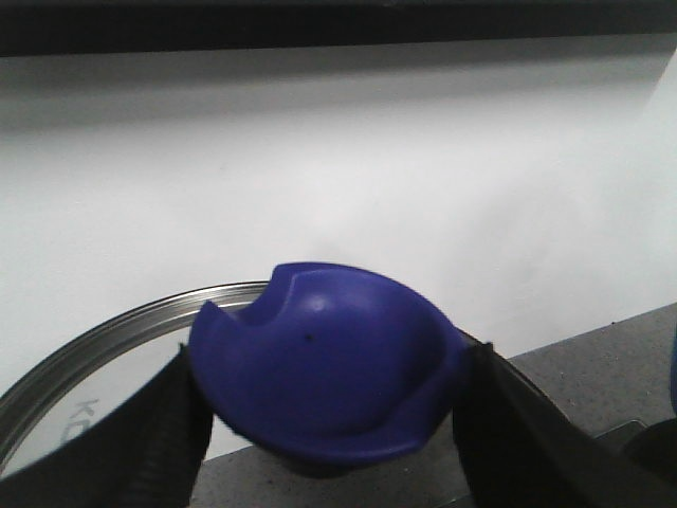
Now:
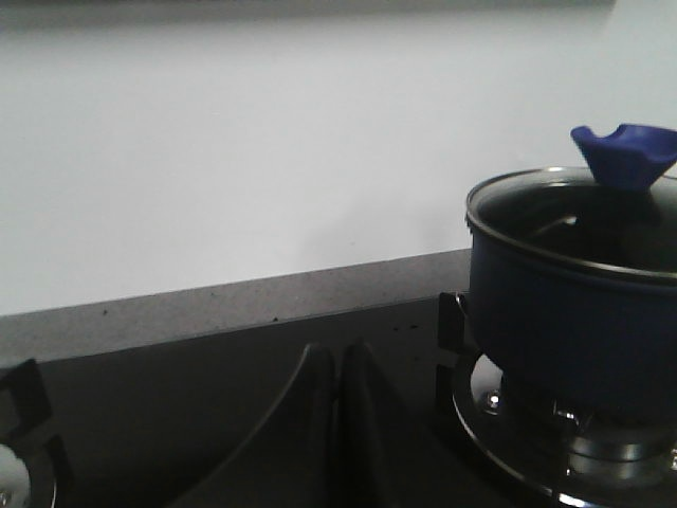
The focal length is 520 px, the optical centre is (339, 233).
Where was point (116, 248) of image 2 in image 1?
out of view
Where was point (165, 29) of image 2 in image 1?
[33, 147]
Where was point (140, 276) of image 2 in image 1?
out of view
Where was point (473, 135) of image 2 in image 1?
[483, 250]
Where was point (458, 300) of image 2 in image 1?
out of view
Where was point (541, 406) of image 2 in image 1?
out of view
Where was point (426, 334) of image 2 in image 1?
out of view
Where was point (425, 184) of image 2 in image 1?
hidden
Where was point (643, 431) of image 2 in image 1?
out of view
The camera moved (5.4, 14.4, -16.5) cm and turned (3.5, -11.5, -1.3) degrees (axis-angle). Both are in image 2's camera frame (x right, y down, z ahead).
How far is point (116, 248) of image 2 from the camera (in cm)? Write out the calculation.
Same point in image 1: out of view, so can't triangulate
Depth by eye ≈ 50.0 cm
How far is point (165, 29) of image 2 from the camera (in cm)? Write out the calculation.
Same point in image 1: (33, 147)
Lens distortion: small
With the camera's turn undone = (33, 147) rotated by (-3.5, 11.5, 1.3) degrees = (163, 180)
Disparity in y = 180 - 29 = 151 px
Pixels from centre = 180 - 233 = -53 px
Depth = (focal length · move down - pixels from centre · move ahead) / disparity = (520 · 14.4 - (-53) · (-16.5)) / 151 = (7488 - 874.5) / 151 = 6613.5 / 151 = 43.8 cm
